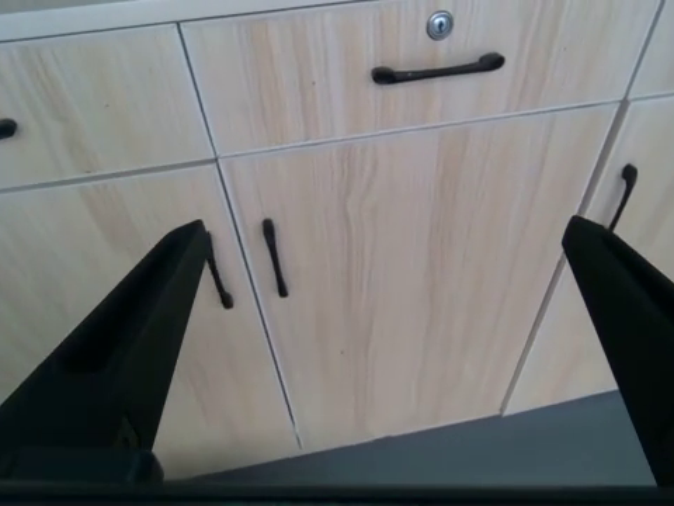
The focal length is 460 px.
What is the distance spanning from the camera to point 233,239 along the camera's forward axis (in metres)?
0.566

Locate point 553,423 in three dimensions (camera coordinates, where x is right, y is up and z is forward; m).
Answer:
(0.493, -0.388, 1.020)

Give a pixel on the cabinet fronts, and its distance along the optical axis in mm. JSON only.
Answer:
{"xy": [398, 281], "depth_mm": 692}

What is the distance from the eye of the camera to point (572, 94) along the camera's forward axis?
20.36 inches

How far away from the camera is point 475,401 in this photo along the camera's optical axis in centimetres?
109.0

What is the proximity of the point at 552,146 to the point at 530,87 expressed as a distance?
103mm

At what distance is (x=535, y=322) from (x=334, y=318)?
409 millimetres

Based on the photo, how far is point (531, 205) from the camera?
2.086 feet

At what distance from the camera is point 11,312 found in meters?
0.602

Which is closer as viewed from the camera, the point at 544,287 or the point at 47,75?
the point at 47,75

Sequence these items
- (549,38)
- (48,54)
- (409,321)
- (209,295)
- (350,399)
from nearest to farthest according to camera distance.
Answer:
(48,54) → (549,38) → (209,295) → (409,321) → (350,399)

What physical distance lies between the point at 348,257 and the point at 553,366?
636mm

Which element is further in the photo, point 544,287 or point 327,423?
point 327,423

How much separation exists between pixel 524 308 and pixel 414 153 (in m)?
0.446

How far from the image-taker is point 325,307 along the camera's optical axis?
704mm

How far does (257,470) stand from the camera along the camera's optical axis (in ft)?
3.524

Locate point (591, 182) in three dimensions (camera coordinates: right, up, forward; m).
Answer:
(0.351, 0.097, 0.617)

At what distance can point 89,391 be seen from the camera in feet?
0.242
